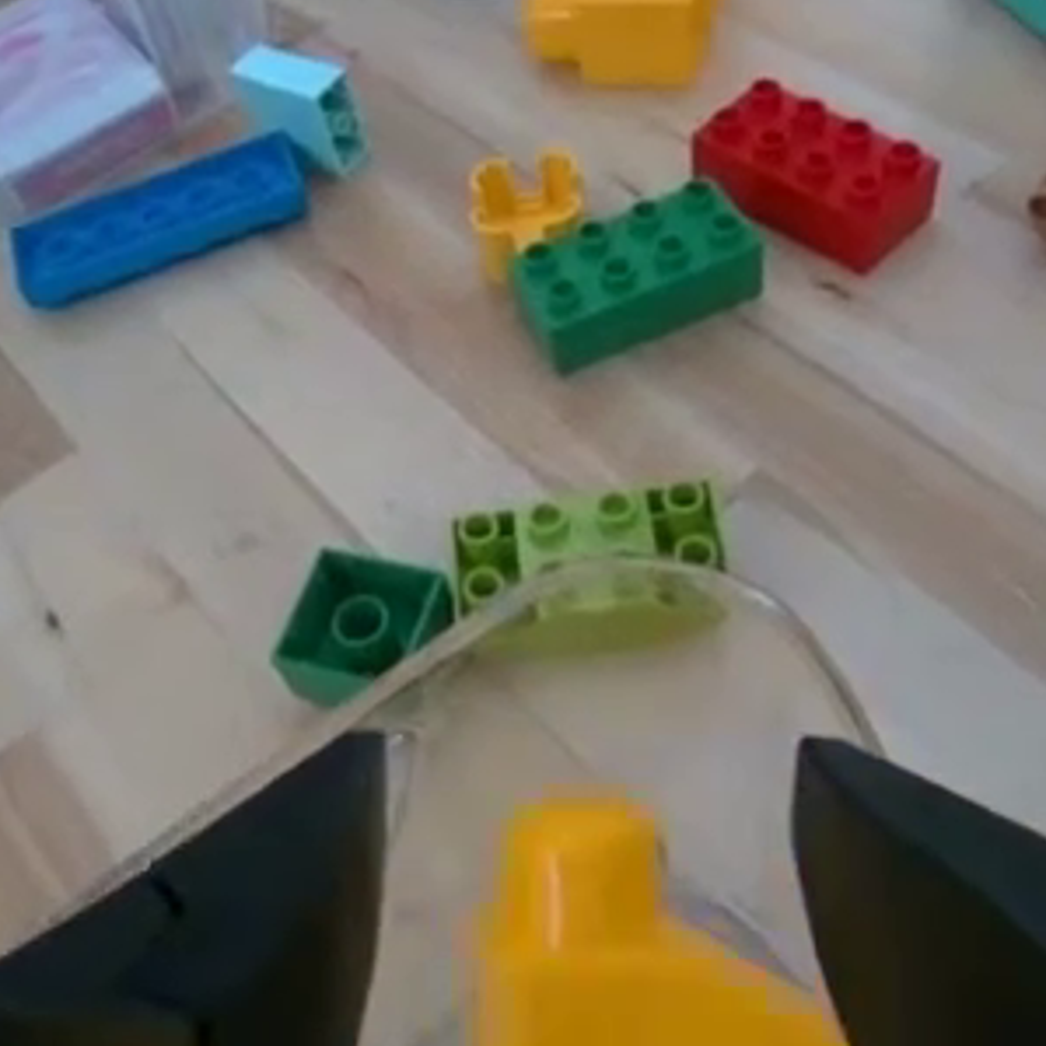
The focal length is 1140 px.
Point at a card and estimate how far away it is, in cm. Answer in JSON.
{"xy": [50, 82], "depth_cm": 40.1}
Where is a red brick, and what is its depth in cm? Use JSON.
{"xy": [830, 166], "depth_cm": 31.3}
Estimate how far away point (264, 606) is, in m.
0.30
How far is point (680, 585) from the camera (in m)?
0.26
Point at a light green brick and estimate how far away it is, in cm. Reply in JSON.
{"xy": [585, 536], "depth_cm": 26.7}
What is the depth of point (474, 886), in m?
0.25
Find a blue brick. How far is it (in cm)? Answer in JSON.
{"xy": [155, 222], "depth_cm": 36.8}
